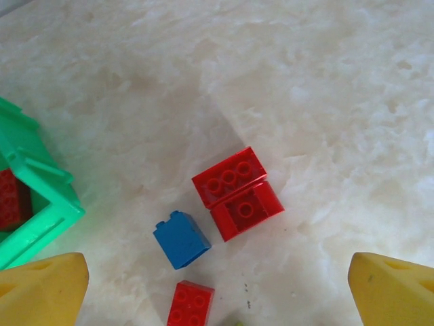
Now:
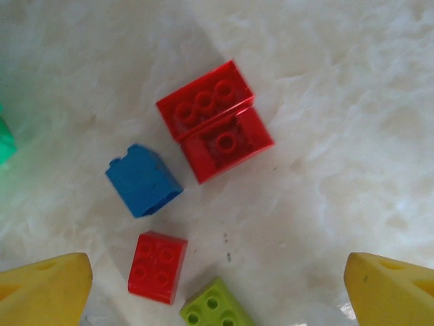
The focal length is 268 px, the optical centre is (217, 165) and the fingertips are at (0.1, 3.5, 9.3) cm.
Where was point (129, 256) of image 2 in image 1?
[167, 302]
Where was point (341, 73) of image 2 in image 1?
[335, 153]
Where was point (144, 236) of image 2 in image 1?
[180, 284]
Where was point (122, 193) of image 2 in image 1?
[165, 249]
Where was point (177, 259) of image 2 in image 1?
[207, 304]
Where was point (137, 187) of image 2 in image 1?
[178, 245]
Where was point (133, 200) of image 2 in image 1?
[174, 255]
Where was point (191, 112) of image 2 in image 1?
[218, 186]
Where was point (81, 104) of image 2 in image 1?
[132, 176]
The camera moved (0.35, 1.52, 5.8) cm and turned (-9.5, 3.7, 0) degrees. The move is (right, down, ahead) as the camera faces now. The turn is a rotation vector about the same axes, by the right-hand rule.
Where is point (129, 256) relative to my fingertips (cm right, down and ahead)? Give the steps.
Same point in image 1: (167, 302)
Lens distortion: small
Without the rotation = (167, 302) rotated by (9.5, -3.7, 0) degrees = (153, 251)
Shift in x = 153 − 129 = 24 px
Pixels from centre = 153 − 217 = -64 px
Depth = (focal length × move right − pixels from centre × move ahead) / shift = (268 × 0.35 − (-64) × 5.8) / 24 = (93.8 − (-371.2)) / 24 = 465 / 24 = 19.4 cm
Right of the camera = (x − centre x) × depth / focal length = (129 − 217) × 19.4 / 268 = -6.4 cm
Down from the camera = (y − centre y) × depth / focal length = (256 − 165) × 19.4 / 268 = 6.6 cm
From the fingertips = (right, down, depth) − fingertips = (-6.4, 6.6, 19.4) − (0.1, 3.5, 9.3) = (-6.5, 3.1, 10.1) cm
Is that point where the fingertips would close? no
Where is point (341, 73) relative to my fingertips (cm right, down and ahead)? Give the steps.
Same point in image 1: (335, 153)
Lens distortion: small
Without the rotation = (335, 153) rotated by (9.5, -3.7, 0) degrees = (317, 109)
Shift in y = 109 − 73 = 36 px
Pixels from centre = 109 − 165 = -56 px
Depth = (focal length × move down − pixels from centre × move ahead) / shift = (268 × 1.52 − (-56) × 5.8) / 36 = (407.36 − (-324.8)) / 36 = 732.16 / 36 = 20.3 cm
Right of the camera ≈ 9.5 cm
Down from the camera ≈ -7.1 cm
From the fingertips = (right, down, depth) − fingertips = (9.5, -7.1, 20.3) − (0.1, 3.5, 9.3) = (9.4, -10.6, 11.0) cm
Is that point where the fingertips would close? no
